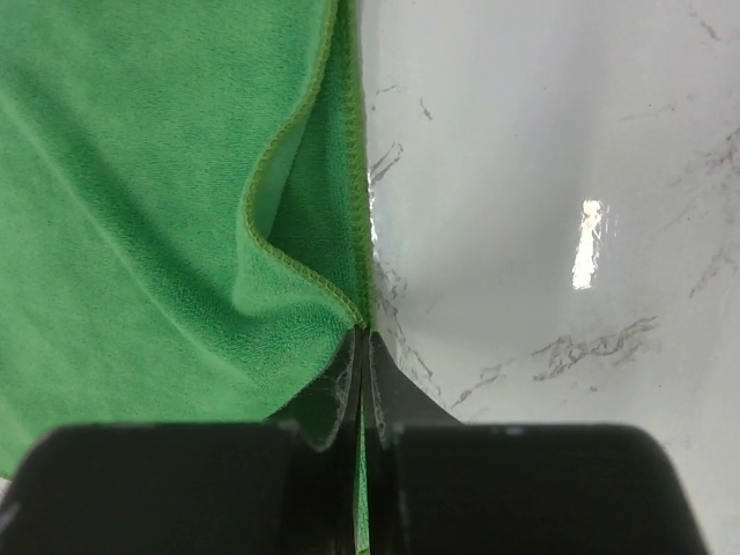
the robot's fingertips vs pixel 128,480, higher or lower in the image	Higher.
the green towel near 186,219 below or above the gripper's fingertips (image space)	Above.
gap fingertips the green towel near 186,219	8.2 cm.
